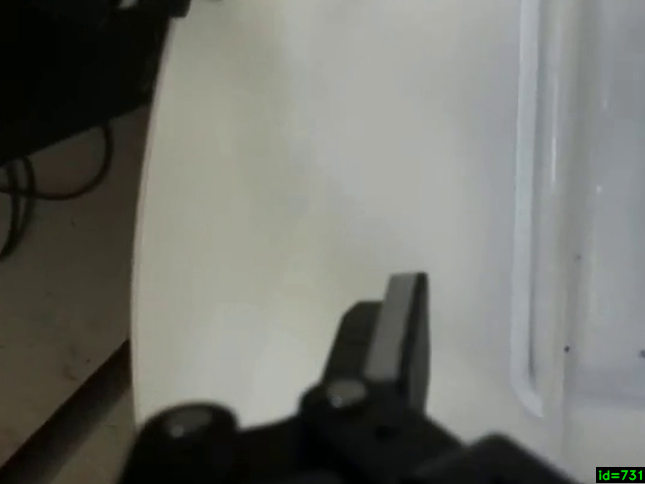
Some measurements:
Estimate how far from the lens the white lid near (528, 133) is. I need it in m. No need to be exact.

0.26

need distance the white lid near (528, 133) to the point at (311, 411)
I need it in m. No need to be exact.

0.17

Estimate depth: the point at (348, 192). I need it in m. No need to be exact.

0.28

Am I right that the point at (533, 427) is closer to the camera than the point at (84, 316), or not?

yep

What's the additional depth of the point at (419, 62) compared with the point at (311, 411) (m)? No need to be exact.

0.14

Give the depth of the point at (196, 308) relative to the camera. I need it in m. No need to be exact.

0.31

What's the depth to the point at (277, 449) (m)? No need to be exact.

0.12

